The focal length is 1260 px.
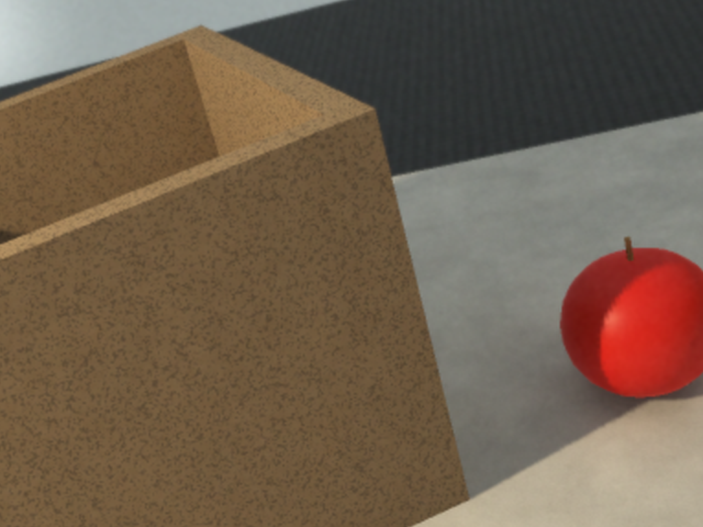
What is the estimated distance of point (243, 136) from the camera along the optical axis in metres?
0.565

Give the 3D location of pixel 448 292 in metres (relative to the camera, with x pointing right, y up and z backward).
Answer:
(0.050, -0.016, -0.674)

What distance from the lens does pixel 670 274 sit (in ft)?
1.721

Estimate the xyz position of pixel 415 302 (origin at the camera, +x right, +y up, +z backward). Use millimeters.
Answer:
(23, -14, -473)

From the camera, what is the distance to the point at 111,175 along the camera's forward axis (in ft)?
1.978

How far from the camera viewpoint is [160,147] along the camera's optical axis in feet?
1.998

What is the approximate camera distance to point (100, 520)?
17.63 inches

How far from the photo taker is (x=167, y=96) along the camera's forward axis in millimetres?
603

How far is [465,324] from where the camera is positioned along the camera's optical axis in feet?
2.103

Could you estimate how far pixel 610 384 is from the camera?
53.4cm

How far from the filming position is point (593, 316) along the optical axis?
0.526m
